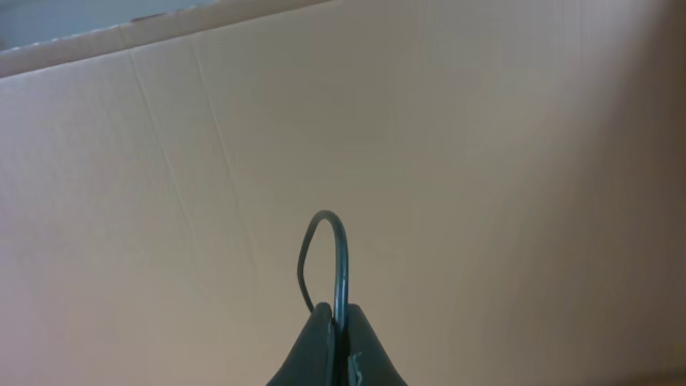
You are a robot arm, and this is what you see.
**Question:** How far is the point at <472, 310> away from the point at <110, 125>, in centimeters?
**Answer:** 68 centimeters

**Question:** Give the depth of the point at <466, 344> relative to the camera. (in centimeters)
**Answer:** 63 centimeters

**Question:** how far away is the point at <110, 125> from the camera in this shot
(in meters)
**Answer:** 0.54 meters

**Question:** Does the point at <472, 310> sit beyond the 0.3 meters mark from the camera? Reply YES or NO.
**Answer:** YES

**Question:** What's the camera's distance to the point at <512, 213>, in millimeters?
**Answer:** 566 millimeters

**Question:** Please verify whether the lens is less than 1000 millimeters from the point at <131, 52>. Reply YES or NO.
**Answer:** YES

